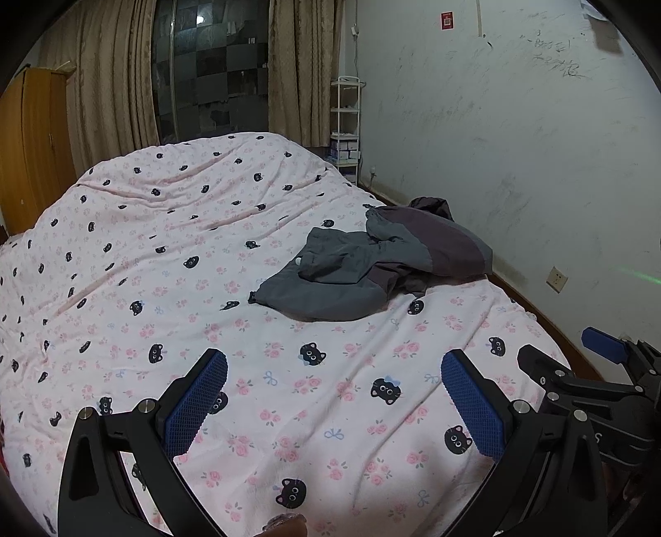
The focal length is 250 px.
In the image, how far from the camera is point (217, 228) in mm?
564

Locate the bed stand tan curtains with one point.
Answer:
(111, 82)

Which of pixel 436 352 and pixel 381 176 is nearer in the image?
pixel 436 352

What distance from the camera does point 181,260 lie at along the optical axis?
0.453 m

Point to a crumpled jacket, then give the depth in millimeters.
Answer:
(372,263), 361 millimeters

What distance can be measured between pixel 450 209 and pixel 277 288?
4.064 feet

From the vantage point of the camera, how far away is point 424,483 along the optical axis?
0.565 feet

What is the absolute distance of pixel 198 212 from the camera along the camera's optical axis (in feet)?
2.128

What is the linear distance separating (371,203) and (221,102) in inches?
69.49

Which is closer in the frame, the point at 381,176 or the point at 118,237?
the point at 118,237

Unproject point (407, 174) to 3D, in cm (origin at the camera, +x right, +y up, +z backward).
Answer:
(49.7, 68.4, -150.1)

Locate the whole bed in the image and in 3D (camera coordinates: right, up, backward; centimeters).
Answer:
(173, 232), at (-40.1, 12.0, -54.8)

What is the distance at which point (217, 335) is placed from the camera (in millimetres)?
322

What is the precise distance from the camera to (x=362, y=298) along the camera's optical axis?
0.335 meters

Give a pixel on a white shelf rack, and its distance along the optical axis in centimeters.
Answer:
[346, 119], 175.3 centimeters

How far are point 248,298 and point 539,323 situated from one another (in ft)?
3.948

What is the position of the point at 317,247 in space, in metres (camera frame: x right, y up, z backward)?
(-0.025, 0.056, -0.441)

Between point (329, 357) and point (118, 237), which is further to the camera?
point (118, 237)

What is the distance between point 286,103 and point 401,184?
1.121m

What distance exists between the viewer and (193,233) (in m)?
0.547

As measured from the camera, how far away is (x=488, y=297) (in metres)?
0.337

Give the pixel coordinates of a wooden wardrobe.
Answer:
[29, 144]
